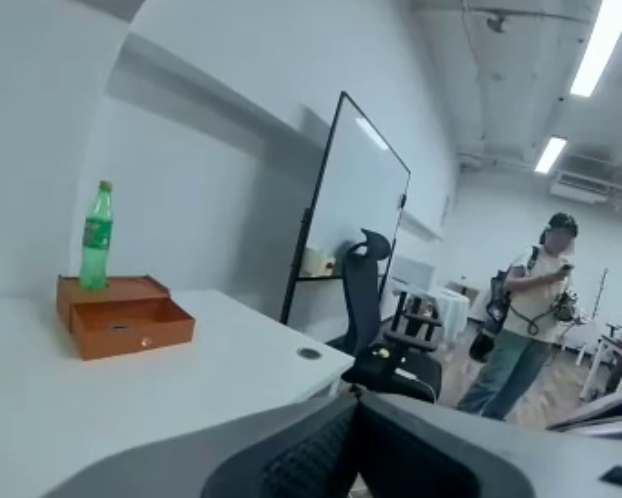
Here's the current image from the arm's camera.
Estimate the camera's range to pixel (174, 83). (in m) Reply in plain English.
Estimated at 0.87 meters.
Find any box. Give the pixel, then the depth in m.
(126, 314), 0.58 meters
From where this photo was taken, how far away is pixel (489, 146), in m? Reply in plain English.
Approximately 4.04 meters.
